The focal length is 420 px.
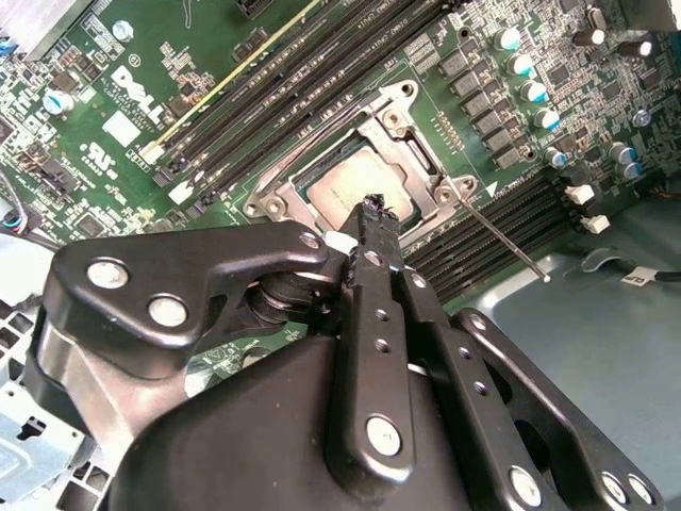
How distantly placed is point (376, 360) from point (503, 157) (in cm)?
15.2

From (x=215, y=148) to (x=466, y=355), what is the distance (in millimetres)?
152

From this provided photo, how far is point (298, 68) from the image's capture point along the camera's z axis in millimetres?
182

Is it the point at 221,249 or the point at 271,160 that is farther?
the point at 271,160

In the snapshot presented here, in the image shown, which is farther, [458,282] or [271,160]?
[458,282]

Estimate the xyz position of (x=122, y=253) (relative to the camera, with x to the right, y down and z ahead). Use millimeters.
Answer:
(-40, 0, 78)

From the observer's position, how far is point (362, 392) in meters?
0.072

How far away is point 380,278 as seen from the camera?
11.6 cm

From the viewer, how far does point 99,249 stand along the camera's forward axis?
3.00 inches

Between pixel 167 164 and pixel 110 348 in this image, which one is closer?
pixel 110 348

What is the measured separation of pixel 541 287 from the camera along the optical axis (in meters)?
0.226

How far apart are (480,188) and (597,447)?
5.72 inches

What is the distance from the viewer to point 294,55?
0.587 feet

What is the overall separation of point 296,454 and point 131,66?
184 millimetres

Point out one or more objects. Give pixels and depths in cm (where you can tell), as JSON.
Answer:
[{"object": "cpu", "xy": [343, 191], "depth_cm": 20.3}, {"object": "thin metal lever rod", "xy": [510, 243]}, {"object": "cover", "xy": [417, 152], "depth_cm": 19.7}]

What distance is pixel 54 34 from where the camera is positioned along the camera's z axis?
0.558 ft

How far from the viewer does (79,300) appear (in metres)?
0.066

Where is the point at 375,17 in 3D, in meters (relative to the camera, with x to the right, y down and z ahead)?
(0.015, -0.098, 0.174)
